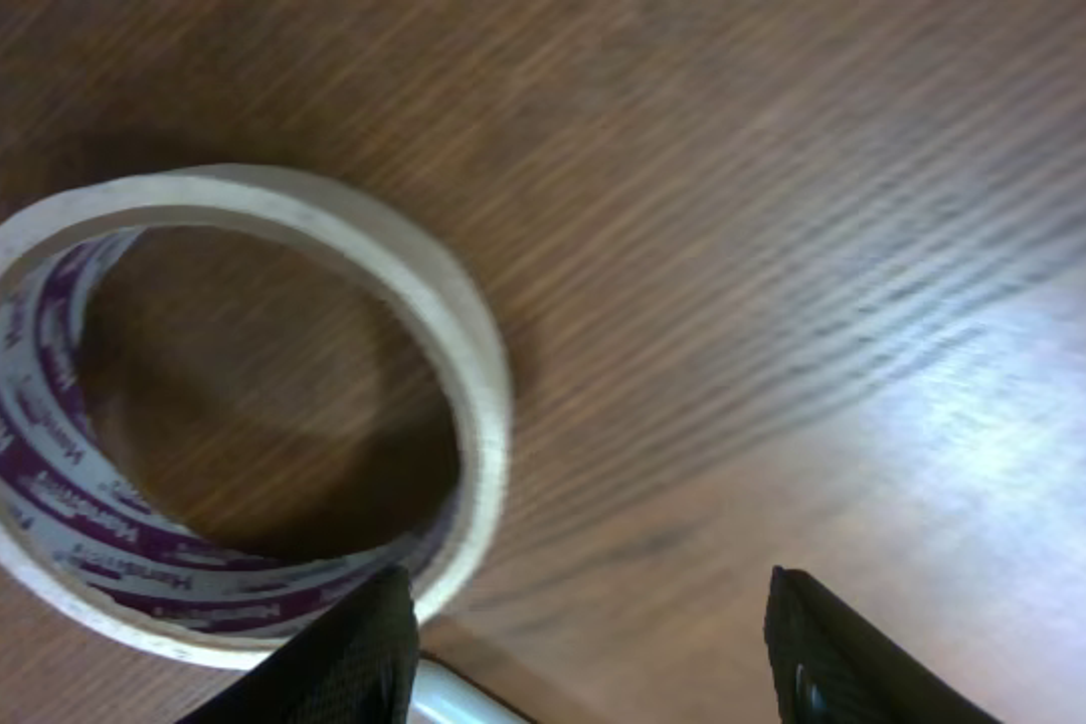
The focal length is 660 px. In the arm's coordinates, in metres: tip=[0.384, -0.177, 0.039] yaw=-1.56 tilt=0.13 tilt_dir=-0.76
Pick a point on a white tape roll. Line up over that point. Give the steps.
White tape roll: at (206, 604)
Spot straight below the gripper: (575, 453)
Gap right in the image ≈ -0.073 m
Gap up in the image ≈ -0.022 m
Image right, in the arm's axes = (cos(yaw), sin(yaw)) = (cos(-1.56), sin(-1.56)) = (0.011, -1.000)
Image up, in the arm's axes = (-sin(yaw), cos(yaw)) = (1.000, 0.011)
Move = gap right × image right + gap up × image up = -0.073 × (0.011, -1.000) + (-0.022) × (1.000, 0.011) = (-0.023, 0.073) m
Goal = tip + move = (0.384, -0.177) + (-0.023, 0.073) = (0.361, -0.104) m
Length of the move = √((-0.023)² + 0.073²) = 0.077 m
Lined up before the move (within 0.02 m)? 0.077 ≥ 0.02, so no
